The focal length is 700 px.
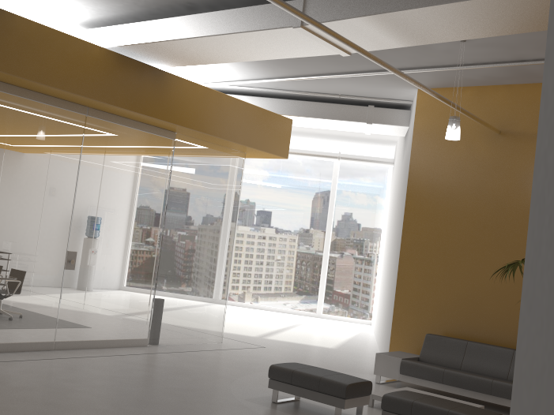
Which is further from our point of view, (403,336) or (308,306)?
(308,306)

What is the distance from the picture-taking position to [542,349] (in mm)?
2670

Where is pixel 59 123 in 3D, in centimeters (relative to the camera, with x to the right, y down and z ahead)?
(-284, -110, 899)

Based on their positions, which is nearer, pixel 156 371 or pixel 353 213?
pixel 156 371

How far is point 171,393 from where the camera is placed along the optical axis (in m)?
7.56

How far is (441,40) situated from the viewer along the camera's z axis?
7334 mm

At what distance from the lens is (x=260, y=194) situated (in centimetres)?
1957

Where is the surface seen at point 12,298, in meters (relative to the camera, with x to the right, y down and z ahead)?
(-3.30, 1.14, 8.59)

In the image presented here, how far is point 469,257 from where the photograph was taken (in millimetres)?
10458

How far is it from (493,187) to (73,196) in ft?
19.6

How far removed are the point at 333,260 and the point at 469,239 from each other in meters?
8.89

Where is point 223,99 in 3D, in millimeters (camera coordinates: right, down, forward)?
(-832, -1669, 10793)

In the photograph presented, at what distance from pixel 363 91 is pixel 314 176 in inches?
303

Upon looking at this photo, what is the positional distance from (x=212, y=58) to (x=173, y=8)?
0.81 m

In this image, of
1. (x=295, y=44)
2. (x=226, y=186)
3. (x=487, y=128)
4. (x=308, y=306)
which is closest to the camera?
(x=295, y=44)

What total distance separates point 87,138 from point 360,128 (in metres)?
5.59

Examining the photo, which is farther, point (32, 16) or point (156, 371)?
point (32, 16)

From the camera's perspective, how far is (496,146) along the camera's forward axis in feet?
34.2

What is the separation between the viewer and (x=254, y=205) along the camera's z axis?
1957 cm

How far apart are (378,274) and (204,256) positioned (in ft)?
26.5

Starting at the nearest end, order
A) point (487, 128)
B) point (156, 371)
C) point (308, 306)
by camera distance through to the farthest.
point (156, 371) < point (487, 128) < point (308, 306)

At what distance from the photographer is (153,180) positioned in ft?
34.1

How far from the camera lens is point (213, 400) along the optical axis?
7506 millimetres
